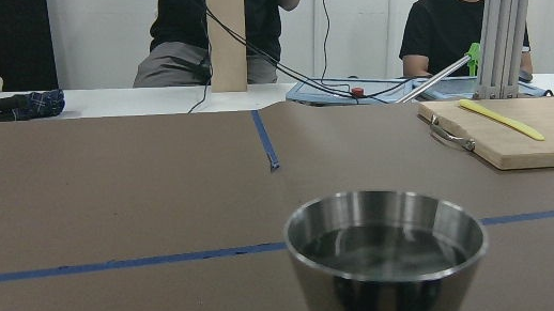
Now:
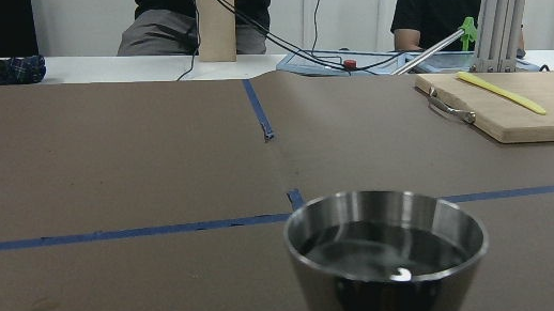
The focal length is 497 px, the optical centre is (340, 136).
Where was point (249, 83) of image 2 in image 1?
[258, 115]
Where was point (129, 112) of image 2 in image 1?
[143, 145]
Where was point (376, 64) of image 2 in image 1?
[384, 91]
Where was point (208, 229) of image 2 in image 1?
[214, 257]
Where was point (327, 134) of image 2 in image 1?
[331, 163]
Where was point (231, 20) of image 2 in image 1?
[242, 52]
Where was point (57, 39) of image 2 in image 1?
[75, 71]
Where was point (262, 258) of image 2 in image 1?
[264, 284]
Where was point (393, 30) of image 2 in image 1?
[401, 56]
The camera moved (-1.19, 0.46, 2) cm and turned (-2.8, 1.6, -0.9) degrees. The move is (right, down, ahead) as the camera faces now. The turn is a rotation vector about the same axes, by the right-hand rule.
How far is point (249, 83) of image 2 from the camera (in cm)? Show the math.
In image 1: (258, 115)
Lens distortion: small
Corrected for the turn = (258, 115) rotated by (2.8, -1.6, 0.9) degrees = (244, 89)
Parallax in y = 89 - 83 = 6 px, too small to triangulate
Depth ≈ 69.4 cm
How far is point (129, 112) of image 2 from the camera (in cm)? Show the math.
In image 1: (143, 145)
Lens distortion: small
Corrected for the turn = (143, 145) rotated by (2.8, -1.6, 0.9) degrees = (127, 117)
Parallax in y = 117 - 112 = 5 px, too small to triangulate
Depth ≈ 56.3 cm
